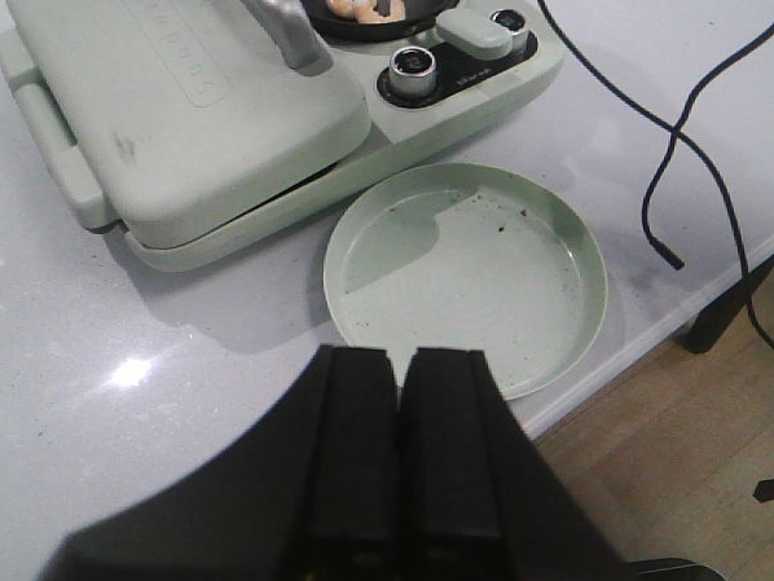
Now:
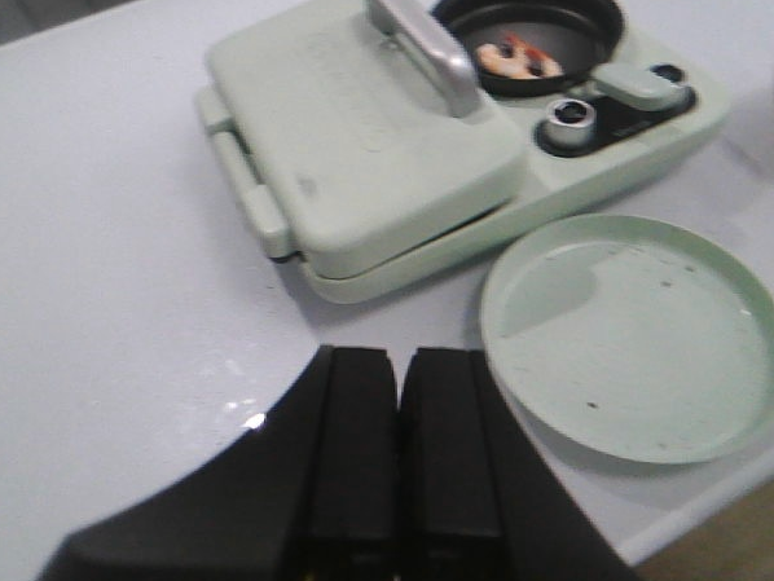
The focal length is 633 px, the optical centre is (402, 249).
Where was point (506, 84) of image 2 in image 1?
[351, 29]
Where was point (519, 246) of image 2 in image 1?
[363, 199]
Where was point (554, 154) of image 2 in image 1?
[397, 105]
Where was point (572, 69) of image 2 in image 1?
[419, 13]
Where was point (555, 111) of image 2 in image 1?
[398, 60]
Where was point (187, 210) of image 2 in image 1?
out of view
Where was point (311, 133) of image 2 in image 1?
[126, 85]
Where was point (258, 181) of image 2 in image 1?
[71, 142]
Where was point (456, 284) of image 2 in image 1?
[298, 241]
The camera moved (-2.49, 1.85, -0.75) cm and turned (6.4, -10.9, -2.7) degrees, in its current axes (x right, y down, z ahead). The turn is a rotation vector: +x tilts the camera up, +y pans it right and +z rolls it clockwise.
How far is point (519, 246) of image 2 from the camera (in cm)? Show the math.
Match in image 1: (363, 199)
Lens distortion: small
Corrected for the turn = (363, 199) rotated by (-6.4, 10.9, 2.7) degrees = (485, 271)
Disparity in x = 485 - 519 = -34 px
Pixels from centre = 485 - 402 = 83 px
Depth = (focal length * move right - pixels from centre * move ahead) / disparity = (633 * (-2.49) - 83 * (-0.75)) / (-34) = (-1576.17 - (-62.25)) / (-34) = -1513.92 / (-34) = 44.5 cm
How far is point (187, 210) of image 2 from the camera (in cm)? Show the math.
Match in image 1: out of view, so can't triangulate
Depth by eye: about 54.9 cm
